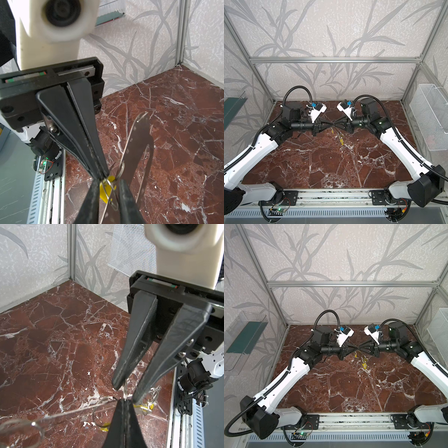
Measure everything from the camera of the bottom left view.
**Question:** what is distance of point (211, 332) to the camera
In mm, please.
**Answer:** 108 mm

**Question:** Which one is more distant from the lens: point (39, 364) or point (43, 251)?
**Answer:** Point (43, 251)

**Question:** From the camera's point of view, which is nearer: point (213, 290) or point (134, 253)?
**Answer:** Point (213, 290)

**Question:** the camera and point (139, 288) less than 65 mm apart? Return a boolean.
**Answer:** False

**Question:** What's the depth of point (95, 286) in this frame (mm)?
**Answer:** 794 mm

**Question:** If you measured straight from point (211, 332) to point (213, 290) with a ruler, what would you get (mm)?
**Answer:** 36 mm

